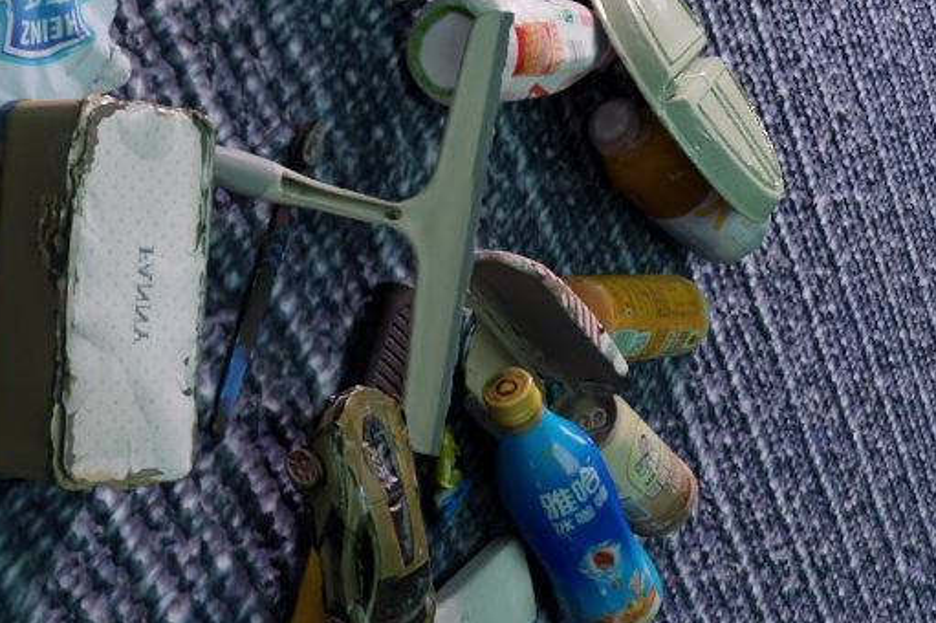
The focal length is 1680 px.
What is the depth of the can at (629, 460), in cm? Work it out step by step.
Edges: (583, 388), (676, 530)
Physical size parallel to the image plane ≈ 11.0 cm
Size in pixels = √((676 − 583)² + (530 − 388)²) = 170 px
Depth = focal length × physical size / size in pixels = 1680 × 11.0 / 170 = 108.7 cm
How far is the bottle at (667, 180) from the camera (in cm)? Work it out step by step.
Edges: (592, 112), (747, 256)
Physical size parallel to the image plane ≈ 14.9 cm
Size in pixels = √((747 − 592)² + (256 − 112)²) = 212 px
Depth = focal length × physical size / size in pixels = 1680 × 14.9 / 212 = 118.1 cm
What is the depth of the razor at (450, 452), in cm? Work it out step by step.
Edges: (464, 310), (458, 507)
Physical size parallel to the image plane ≈ 11.2 cm
Size in pixels = √((464 − 458)² + (507 − 310)²) = 197 px
Depth = focal length × physical size / size in pixels = 1680 × 11.2 / 197 = 95.5 cm
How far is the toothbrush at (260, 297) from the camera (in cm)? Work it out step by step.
Edges: (316, 120), (211, 435)
Physical size parallel to the image plane ≈ 17.3 cm
Size in pixels = √((316 − 211)² + (435 − 120)²) = 332 px
Depth = focal length × physical size / size in pixels = 1680 × 17.3 / 332 = 87.5 cm
